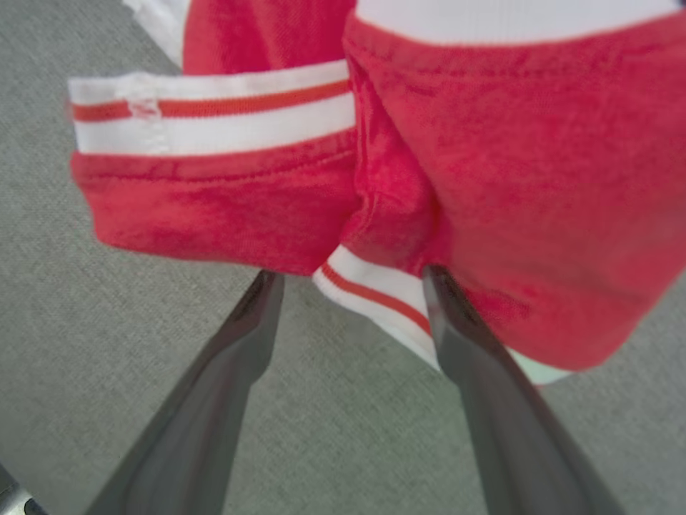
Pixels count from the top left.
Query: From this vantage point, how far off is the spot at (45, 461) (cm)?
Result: I'd say 12.7 centimetres.
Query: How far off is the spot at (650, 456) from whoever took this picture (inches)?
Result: 5.1 inches.
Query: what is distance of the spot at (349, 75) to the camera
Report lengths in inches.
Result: The camera is 3.3 inches from the spot at (349, 75).
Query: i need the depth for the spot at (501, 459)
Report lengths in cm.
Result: I'd estimate 6.2 centimetres.
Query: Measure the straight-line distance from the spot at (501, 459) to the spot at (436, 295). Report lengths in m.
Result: Approximately 0.039 metres.
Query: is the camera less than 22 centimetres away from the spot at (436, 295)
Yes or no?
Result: Yes.
